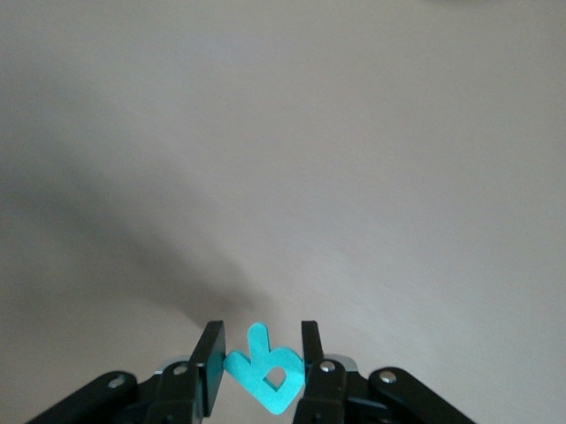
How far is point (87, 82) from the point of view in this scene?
0.208 meters

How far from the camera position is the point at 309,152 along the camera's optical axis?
0.225 metres

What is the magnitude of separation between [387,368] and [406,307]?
126 millimetres

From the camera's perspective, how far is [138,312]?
202 mm

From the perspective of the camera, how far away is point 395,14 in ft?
0.796

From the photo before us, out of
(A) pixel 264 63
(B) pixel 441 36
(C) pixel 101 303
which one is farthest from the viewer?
(B) pixel 441 36

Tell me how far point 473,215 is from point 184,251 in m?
0.198

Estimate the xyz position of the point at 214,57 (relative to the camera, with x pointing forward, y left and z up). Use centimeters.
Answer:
(22.1, 4.6, 10.1)

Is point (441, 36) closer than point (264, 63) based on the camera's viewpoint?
No

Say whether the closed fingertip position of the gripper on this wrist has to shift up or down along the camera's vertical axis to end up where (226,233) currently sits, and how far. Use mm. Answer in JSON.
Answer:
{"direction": "up", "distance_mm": 47}

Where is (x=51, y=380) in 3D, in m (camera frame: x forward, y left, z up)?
(0.192, 0.132, -0.095)

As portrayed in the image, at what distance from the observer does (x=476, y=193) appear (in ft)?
0.792

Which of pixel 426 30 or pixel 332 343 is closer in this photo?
pixel 332 343

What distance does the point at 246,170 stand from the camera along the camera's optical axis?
0.218 metres

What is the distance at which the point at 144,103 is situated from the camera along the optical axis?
21.2cm

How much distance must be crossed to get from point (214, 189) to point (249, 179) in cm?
2.3

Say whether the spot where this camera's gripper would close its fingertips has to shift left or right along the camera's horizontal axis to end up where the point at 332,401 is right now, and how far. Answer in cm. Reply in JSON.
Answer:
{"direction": "right", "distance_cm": 2.4}

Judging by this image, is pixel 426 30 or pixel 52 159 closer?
pixel 52 159

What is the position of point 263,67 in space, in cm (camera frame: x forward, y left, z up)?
(22.5, 1.4, 9.6)

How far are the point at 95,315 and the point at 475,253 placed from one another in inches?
9.80

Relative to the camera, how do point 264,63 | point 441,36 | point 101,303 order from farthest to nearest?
point 441,36 > point 264,63 > point 101,303

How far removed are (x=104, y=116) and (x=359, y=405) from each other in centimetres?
20.6

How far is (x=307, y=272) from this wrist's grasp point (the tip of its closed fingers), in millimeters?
64

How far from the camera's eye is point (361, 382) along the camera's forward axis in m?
0.114

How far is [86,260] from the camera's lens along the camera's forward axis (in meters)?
0.200

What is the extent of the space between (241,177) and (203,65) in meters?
0.076

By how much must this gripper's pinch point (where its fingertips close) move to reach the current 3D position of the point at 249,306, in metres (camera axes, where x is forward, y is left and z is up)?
(0.048, 0.011, 0.002)
